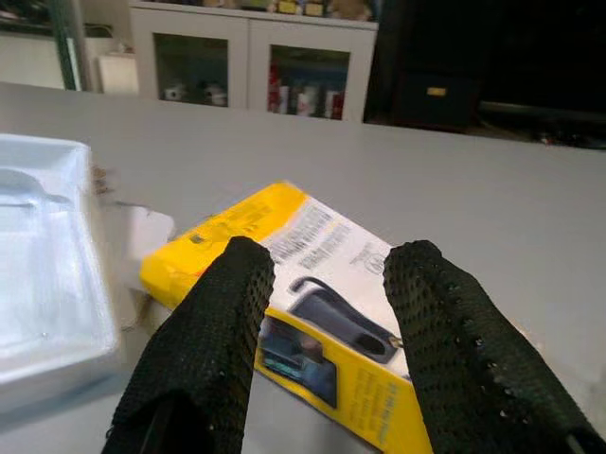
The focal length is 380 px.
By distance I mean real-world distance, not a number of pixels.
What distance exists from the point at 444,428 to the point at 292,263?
0.524 feet

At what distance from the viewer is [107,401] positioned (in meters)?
0.16

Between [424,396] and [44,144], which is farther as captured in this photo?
[44,144]

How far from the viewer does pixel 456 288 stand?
2.97 inches

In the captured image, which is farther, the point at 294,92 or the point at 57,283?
the point at 294,92

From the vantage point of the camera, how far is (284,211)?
257 mm

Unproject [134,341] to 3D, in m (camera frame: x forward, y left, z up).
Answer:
(0.190, 0.084, -0.059)

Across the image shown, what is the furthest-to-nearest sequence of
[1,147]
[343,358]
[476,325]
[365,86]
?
[365,86] > [1,147] > [343,358] > [476,325]

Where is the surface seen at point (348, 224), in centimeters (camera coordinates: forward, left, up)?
(24.4, -2.8, -0.1)

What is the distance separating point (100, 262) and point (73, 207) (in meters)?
0.05

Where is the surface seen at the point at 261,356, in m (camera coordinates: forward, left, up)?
(0.171, 0.019, -0.059)

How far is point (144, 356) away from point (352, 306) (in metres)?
0.15

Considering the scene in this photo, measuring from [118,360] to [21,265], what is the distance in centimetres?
6.9

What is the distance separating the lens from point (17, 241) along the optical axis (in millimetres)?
192

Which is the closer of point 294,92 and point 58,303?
point 58,303

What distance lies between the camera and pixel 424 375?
0.259 feet

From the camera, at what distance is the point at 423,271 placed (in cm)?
8.3

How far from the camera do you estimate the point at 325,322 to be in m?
0.19

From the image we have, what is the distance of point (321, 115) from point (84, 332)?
3.732ft

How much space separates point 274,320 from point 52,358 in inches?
3.46

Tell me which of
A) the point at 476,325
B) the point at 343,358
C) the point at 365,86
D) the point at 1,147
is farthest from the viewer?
the point at 365,86

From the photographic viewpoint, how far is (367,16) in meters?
1.23

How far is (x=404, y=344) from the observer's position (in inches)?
3.68
